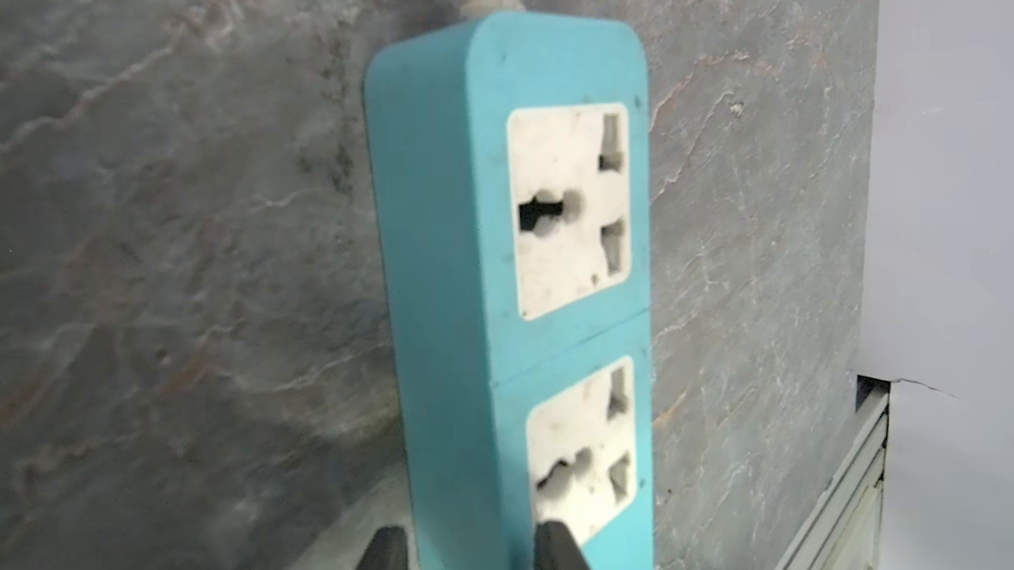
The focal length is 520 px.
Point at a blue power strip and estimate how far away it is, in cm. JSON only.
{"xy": [485, 362], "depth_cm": 8.7}
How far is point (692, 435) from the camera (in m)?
0.204
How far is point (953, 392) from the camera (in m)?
0.388
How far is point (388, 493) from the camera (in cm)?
11.4
